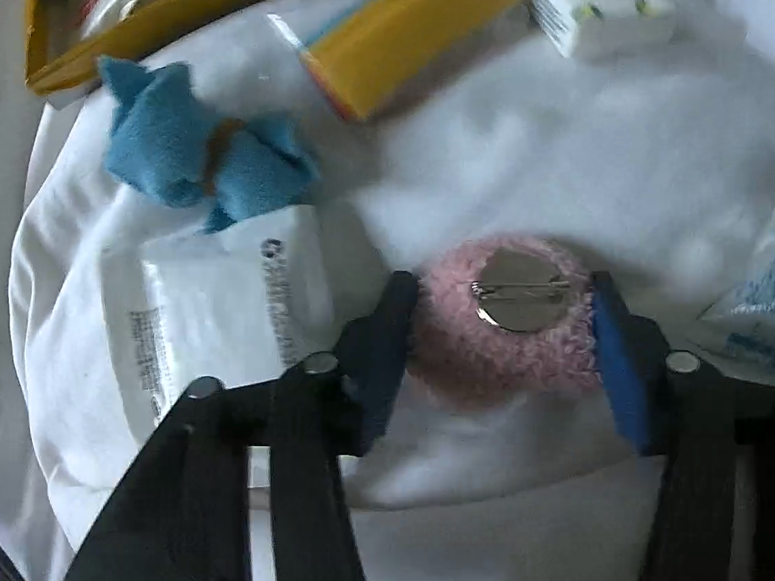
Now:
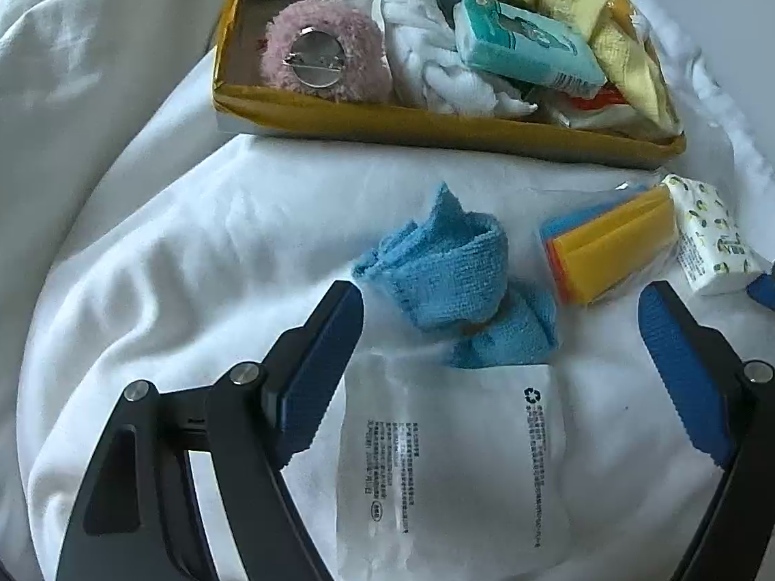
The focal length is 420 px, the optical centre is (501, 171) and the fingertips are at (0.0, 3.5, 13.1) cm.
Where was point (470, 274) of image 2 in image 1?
[148, 132]
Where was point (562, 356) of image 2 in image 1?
[343, 192]
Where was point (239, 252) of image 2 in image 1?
[62, 198]
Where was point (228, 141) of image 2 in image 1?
[79, 111]
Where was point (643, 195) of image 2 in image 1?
out of view
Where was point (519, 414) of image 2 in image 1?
[256, 275]
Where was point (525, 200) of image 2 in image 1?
[288, 26]
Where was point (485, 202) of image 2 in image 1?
[238, 50]
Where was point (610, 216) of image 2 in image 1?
[381, 1]
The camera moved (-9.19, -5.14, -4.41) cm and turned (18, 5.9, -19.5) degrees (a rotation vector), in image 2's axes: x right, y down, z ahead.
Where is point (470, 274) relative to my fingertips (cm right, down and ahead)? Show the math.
Same point in image 1: (148, 132)
Lens distortion: too large to triangulate
Depth by eye ≈ 12.5 cm
Right of the camera = (x - centre x) × depth / focal length = (470 - 501) × 12.5 / 420 = -0.9 cm
Down from the camera = (y - centre y) × depth / focal length = (274 - 171) × 12.5 / 420 = 3.1 cm
Offset = (right, down, depth) - fingertips = (-0.9, 3.1, 12.5) - (0.0, 3.5, 13.1) = (-0.9, -0.4, -0.6) cm
Between the fingers? yes
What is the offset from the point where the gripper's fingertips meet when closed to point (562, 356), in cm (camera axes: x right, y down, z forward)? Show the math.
Same point in image 1: (343, 192)
Lens distortion: small
Corrected for the turn = (343, 192) rotated by (-18, -5.9, 19.5) degrees = (262, 263)
Parallax in x = 262 - 562 = -300 px
Pixels from centre = 262 - 501 = -239 px
Depth = (focal length × move right - pixels from centre × move ahead) / parallax = (420 × (-9.19) - (-239) × (-4.41)) / (-300) = (-3859.8 - 1053.99) / (-300) = -4913.79 / (-300) = 16.4 cm
Right of the camera ≈ 2.6 cm
Down from the camera ≈ 7.8 cm
Offset = (right, down, depth) - fingertips = (2.6, 7.8, 16.4) - (0.0, 3.5, 13.1) = (2.6, 4.3, 3.3) cm
Between the fingers? no
